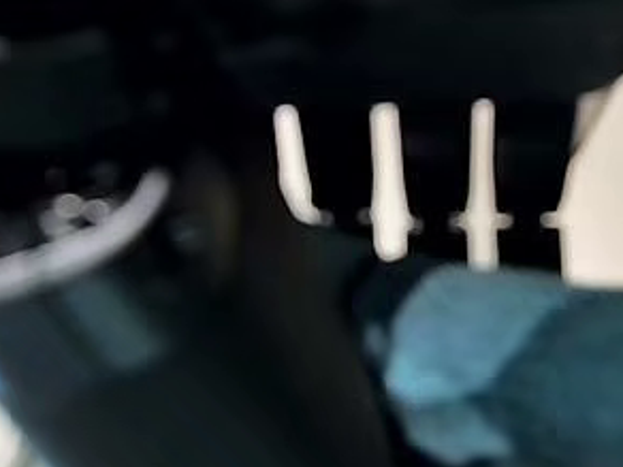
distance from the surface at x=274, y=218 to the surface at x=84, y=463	34 millimetres
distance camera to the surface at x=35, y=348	68 millimetres
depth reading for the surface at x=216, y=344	72 millimetres
